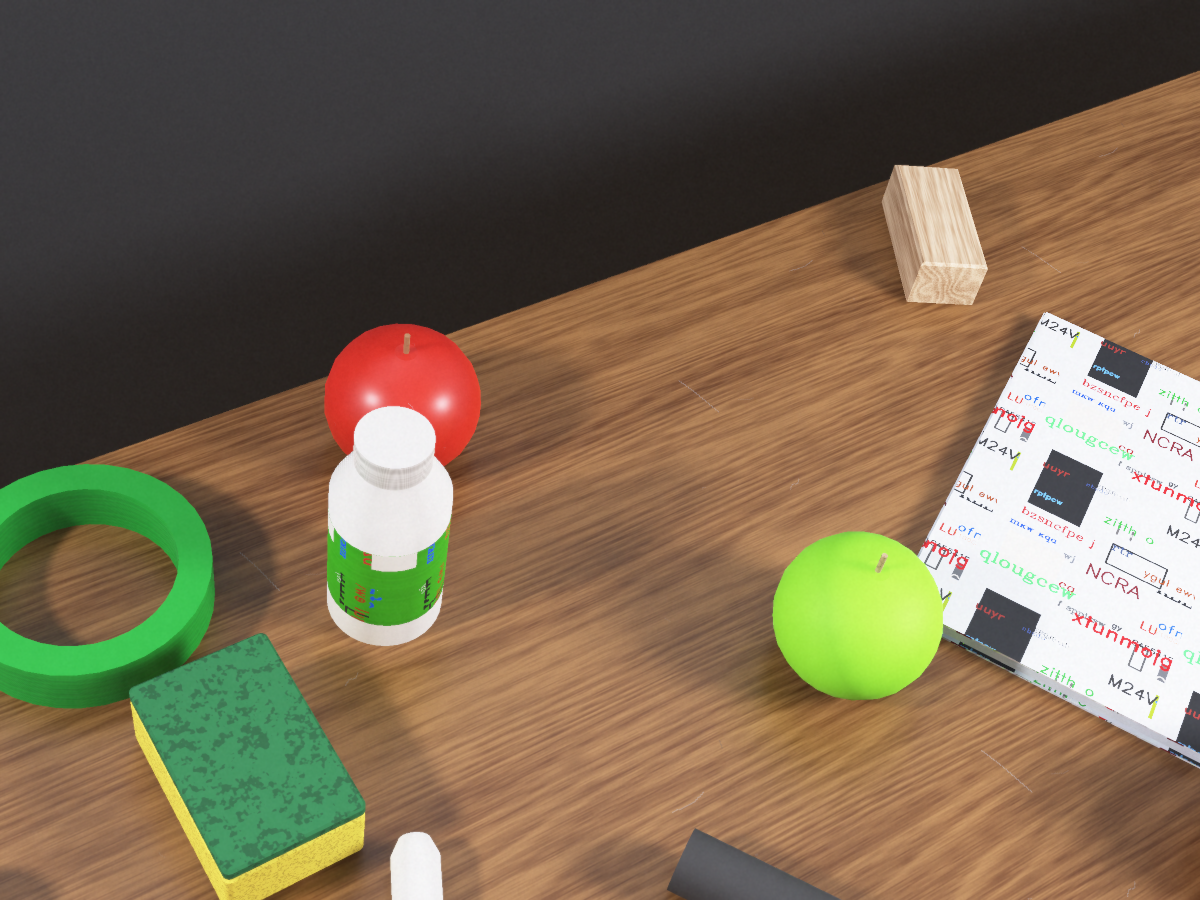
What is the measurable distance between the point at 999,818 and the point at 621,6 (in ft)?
2.11

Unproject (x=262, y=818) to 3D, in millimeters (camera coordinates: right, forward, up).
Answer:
(-119, 584, -130)

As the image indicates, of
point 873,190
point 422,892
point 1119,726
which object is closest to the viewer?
point 422,892

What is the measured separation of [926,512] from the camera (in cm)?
76.2

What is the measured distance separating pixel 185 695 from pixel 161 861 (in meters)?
0.06

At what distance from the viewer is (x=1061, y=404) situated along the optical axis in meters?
0.81

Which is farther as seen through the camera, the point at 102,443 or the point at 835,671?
the point at 102,443

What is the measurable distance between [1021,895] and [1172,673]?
13.1cm

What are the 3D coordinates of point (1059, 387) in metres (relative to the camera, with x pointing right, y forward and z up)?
(0.226, 0.814, 0.031)

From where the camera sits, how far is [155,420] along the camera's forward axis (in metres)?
1.15

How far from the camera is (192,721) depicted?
0.60 m

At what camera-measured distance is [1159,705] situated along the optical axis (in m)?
0.70

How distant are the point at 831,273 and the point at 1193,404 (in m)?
0.19

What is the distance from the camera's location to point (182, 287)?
42.08 inches

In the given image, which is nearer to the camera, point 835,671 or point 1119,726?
point 835,671

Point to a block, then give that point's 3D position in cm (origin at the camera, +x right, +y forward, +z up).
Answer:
(933, 235), at (17.0, 84.3, 10.9)

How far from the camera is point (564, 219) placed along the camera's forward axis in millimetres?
1238

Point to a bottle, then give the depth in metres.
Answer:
[388,530], 0.619 metres

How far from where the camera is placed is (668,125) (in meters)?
1.23
